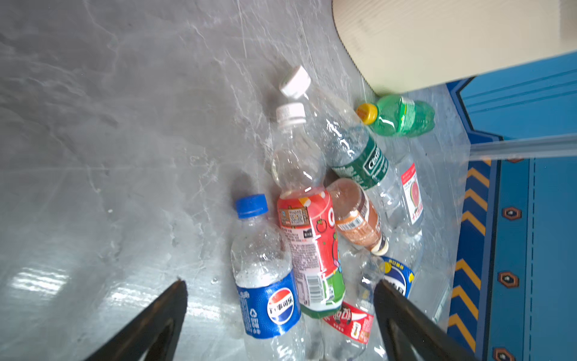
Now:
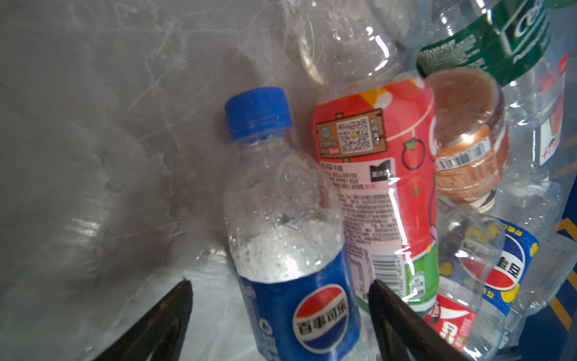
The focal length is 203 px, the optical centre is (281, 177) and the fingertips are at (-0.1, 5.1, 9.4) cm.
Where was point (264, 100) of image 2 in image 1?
[255, 202]
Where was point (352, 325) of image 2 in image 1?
[295, 311]
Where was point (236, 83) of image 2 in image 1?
[240, 185]
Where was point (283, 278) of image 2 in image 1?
[263, 285]
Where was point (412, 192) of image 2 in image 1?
[322, 243]
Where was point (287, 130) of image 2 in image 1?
[265, 214]
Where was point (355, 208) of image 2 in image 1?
[298, 251]
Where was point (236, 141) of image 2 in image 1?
[241, 218]
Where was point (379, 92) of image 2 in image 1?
[305, 199]
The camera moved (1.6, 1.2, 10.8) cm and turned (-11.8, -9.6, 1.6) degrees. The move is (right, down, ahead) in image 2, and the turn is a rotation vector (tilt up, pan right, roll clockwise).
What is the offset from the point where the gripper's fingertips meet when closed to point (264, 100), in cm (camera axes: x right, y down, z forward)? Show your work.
Match in image 1: (255, 202)
Lens distortion: small, but non-square pixels can throw off triangulation
Depth ≈ 8.6 cm
Right of the camera ≈ -0.7 cm
Down from the camera ≈ -3.0 cm
Offset = (right, down, depth) - fingertips = (-0.7, -3.0, 8.6) - (-0.1, 5.1, 9.4) = (-0.6, -8.1, -0.8) cm
Is that point where the fingertips would close? no
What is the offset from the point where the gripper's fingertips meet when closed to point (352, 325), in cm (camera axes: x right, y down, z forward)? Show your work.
Match in image 1: (295, 311)
Lens distortion: small
Without the rotation = (295, 311) rotated by (11.8, 9.6, -1.6) degrees = (330, 259)
Shift in y = 259 - 325 = -66 px
Pixels from centre = 259 - 177 = 82 px
Depth = (focal length * move down - pixels from centre * move ahead) / shift = (203 * 1.2 - 82 * 10.8) / (-66) = (243.6 - 885.6) / (-66) = -642 / (-66) = 9.7 cm
Right of the camera ≈ 3.4 cm
Down from the camera ≈ 6.6 cm
Offset = (right, down, depth) - fingertips = (3.4, 6.6, 9.7) - (-0.1, 5.1, 9.4) = (3.5, 1.5, 0.3) cm
Is that point where the fingertips would close? maybe
